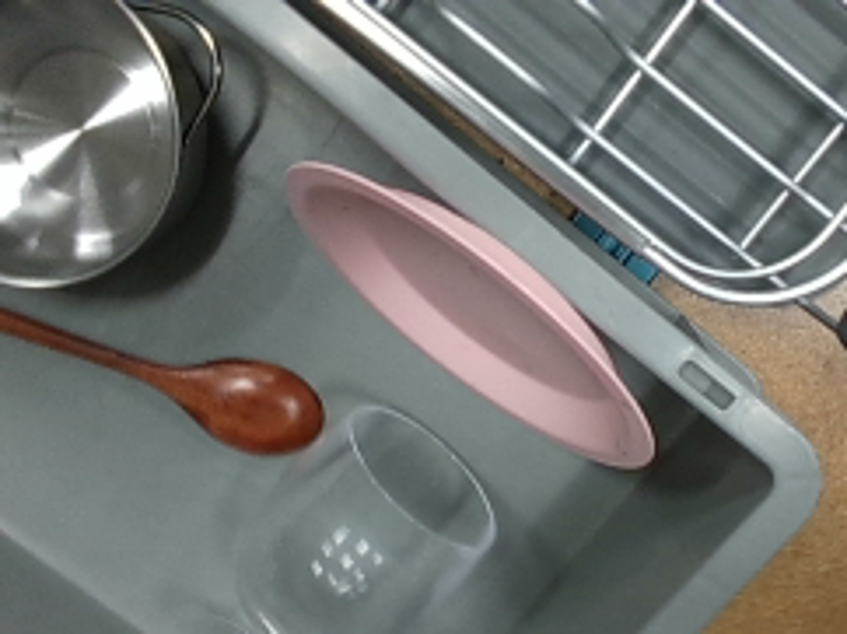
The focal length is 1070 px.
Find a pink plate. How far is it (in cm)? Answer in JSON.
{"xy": [432, 271], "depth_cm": 41.6}
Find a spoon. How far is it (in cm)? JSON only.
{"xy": [250, 404], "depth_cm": 46.6}
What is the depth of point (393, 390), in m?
0.475
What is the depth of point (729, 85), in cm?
41.8
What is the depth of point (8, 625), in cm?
45.5
